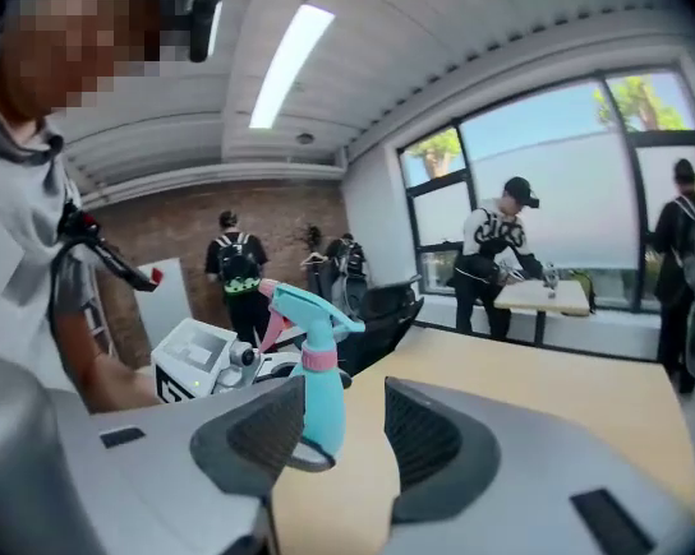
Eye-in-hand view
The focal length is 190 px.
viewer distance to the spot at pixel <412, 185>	2.54 metres
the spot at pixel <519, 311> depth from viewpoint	1.49 metres
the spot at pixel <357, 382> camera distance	0.63 metres
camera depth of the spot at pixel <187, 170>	1.64 metres
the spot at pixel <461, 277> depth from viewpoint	1.40 metres
